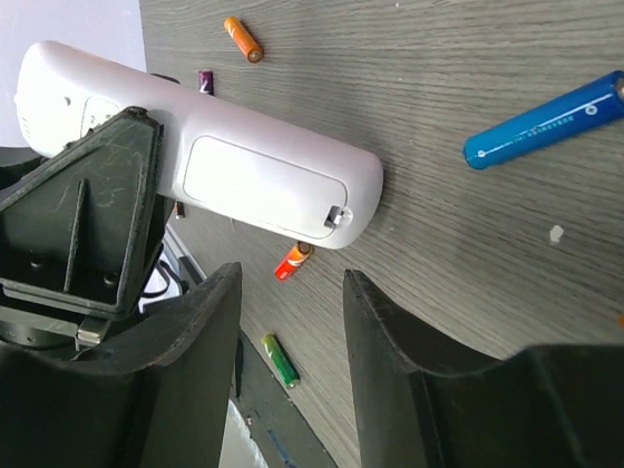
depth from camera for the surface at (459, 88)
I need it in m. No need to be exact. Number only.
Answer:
0.14
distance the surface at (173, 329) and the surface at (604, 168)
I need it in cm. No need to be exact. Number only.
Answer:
11
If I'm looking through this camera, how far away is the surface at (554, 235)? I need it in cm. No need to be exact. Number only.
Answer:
12
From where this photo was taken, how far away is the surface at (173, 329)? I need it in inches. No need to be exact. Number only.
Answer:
3
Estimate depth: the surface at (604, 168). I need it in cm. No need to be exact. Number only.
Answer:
10
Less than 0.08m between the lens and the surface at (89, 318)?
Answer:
No
